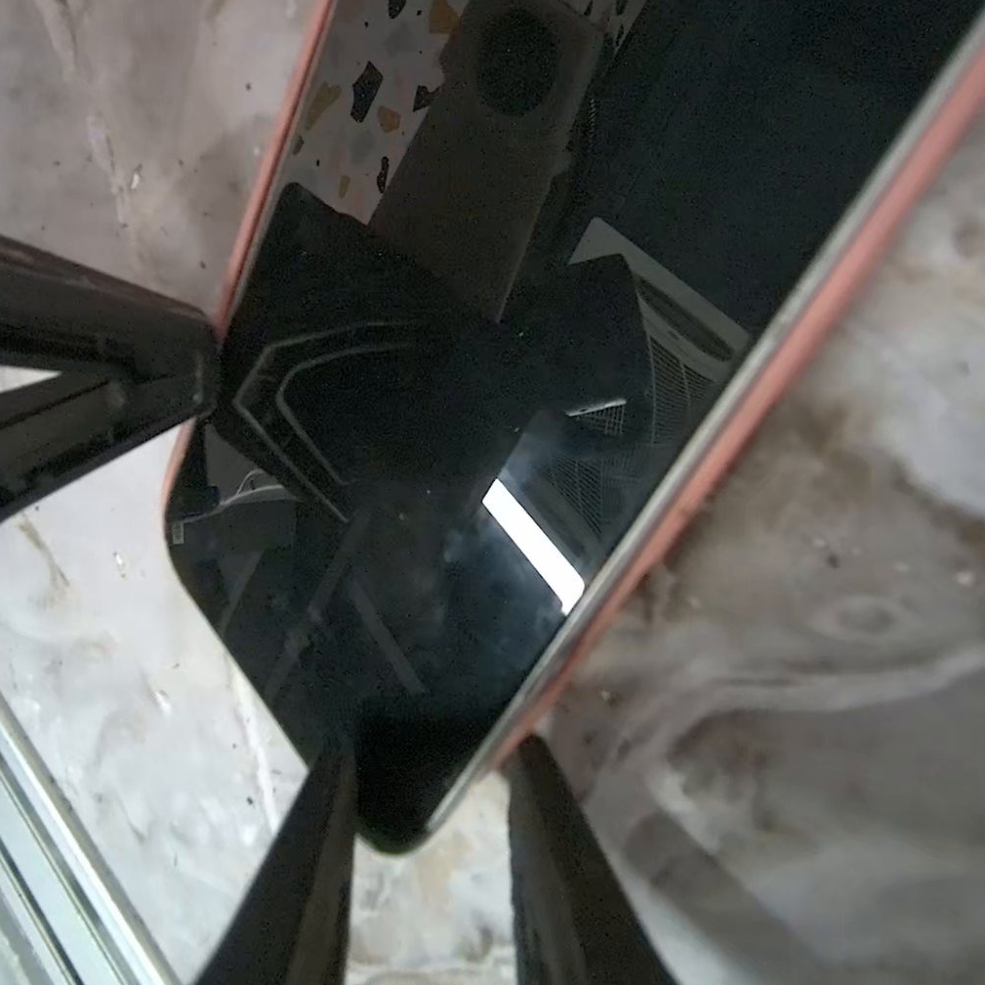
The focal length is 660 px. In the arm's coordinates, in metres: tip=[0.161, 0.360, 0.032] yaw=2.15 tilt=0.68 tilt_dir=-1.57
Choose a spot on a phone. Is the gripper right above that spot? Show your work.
Phone: at (665, 42)
Spot straight below the gripper: (427, 772)
Gap right in the picture ≈ 0.029 m
Gap up in the picture ≈ 0.088 m
Picture right, in the arm's axes = (cos(yaw), sin(yaw)) = (cos(2.15), sin(2.15)) = (-0.547, 0.837)
Picture up, in the arm's axes = (-sin(yaw), cos(yaw)) = (-0.837, -0.547)
Move = gap right × picture right + gap up × picture up = 0.029 × (-0.547, 0.837) + 0.088 × (-0.837, -0.547) = (-0.090, -0.024) m
New position = tip + move = (0.161, 0.360) + (-0.090, -0.024) = (0.071, 0.336) m
Distance to move = √((-0.090)² + (-0.024)²) = 0.093 m
Lined up (within 0.02 m)? 0.093 ≥ 0.02, so no
